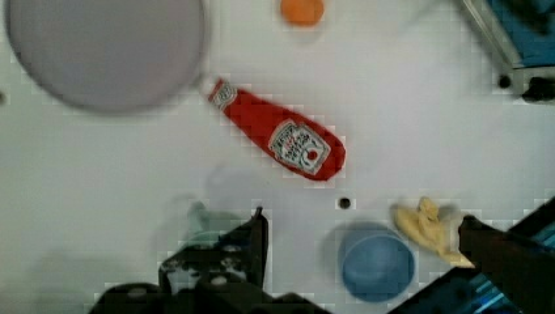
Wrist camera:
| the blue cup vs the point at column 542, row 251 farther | The blue cup. |
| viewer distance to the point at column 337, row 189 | 488 mm. |
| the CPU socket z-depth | Can't see any CPU socket. |
